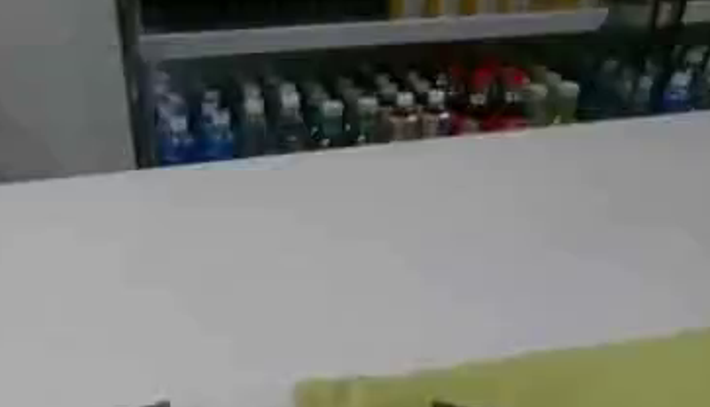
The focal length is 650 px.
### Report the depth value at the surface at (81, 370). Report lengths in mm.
250 mm

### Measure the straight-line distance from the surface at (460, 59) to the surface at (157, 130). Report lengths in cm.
65.5 cm

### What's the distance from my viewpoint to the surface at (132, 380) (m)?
0.246 m

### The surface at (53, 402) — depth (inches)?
9.2 in

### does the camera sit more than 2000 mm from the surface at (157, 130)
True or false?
False

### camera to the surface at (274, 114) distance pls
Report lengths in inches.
48.5 in

